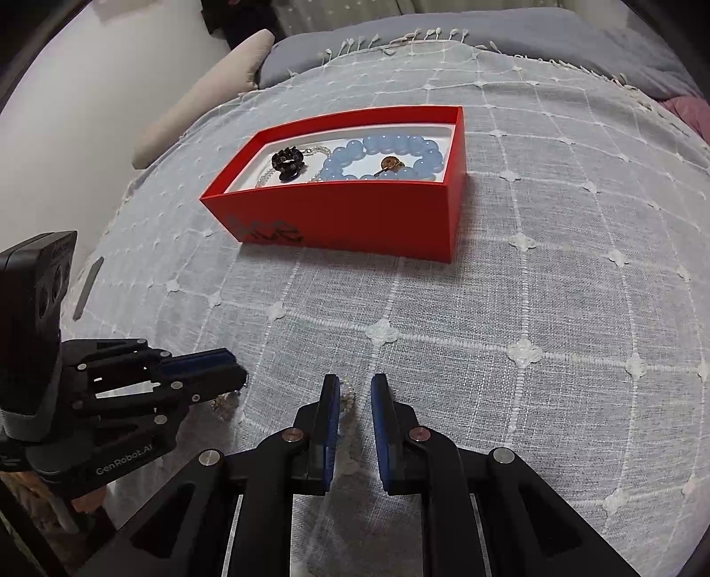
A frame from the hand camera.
Could you check which is nearer to the camera, the spot at pixel x=391, y=330 or the spot at pixel x=245, y=118? Answer: spot at pixel x=391, y=330
How much further from the lens than the spot at pixel x=522, y=379 is the spot at pixel x=233, y=318 (inches)? Leave out the unit. Answer: 3.0
Estimate depth: the spot at pixel x=566, y=322. [inches] Leave out the unit. Answer: 4.3
In this image, is the spot at pixel x=150, y=416 over 2 in away from the camera? Answer: yes
I want to know how far the spot at pixel x=299, y=101 is from the camera. [inches] Leave out the unit. Answer: 15.2
Estimate, in the real 3D scene, the distance from the spot at pixel x=150, y=416 to the spot at pixel x=522, y=379. [inches] Leave out the unit. Answer: 7.0
